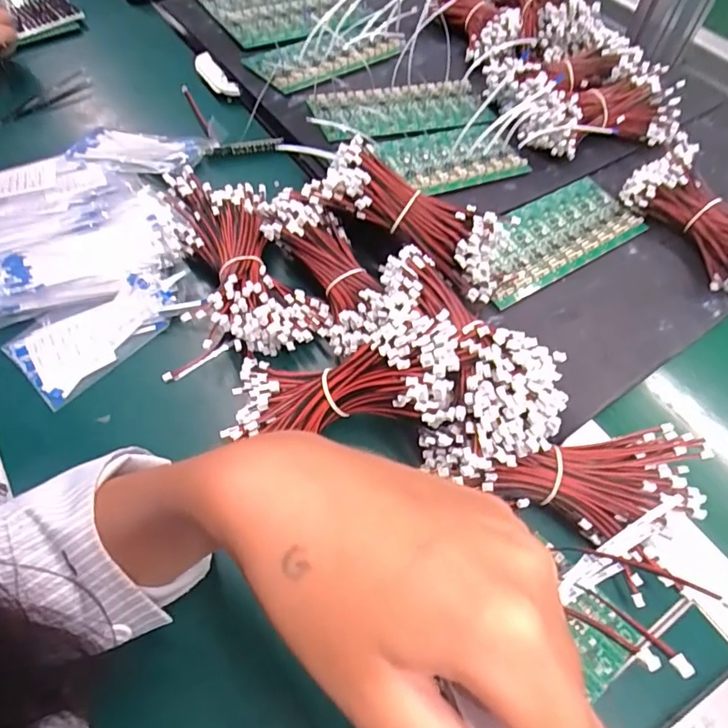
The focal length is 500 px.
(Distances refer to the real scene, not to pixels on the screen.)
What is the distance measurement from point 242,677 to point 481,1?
0.748 meters

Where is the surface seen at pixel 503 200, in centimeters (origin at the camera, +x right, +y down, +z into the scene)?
(13.7, -16.1, 49.0)

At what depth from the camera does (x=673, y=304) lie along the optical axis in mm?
448

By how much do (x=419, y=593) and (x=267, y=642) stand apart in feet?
0.782

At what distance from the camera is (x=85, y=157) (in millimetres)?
510

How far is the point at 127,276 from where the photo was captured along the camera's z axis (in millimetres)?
426

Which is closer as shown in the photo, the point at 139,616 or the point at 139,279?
the point at 139,616

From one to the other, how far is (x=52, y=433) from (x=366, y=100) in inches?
17.53

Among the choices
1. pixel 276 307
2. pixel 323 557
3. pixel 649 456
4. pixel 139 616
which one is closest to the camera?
pixel 323 557

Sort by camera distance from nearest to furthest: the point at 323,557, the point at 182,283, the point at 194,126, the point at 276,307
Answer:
the point at 323,557
the point at 276,307
the point at 182,283
the point at 194,126

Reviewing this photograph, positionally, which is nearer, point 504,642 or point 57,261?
point 504,642

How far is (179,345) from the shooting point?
0.420 meters

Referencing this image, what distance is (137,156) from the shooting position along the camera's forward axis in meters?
0.518

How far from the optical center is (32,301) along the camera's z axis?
0.415 metres

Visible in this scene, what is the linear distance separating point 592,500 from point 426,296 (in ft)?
0.568

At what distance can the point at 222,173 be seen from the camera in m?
0.525

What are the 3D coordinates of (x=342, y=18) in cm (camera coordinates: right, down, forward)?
(-2.4, -39.0, 56.3)

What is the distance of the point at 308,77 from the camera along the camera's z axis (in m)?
0.555

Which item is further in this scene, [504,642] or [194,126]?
[194,126]

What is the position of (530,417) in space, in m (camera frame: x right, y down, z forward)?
(0.106, 0.034, 0.318)

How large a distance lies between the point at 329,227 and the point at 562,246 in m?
0.217

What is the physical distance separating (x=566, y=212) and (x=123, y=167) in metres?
0.441

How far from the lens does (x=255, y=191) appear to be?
45.9cm
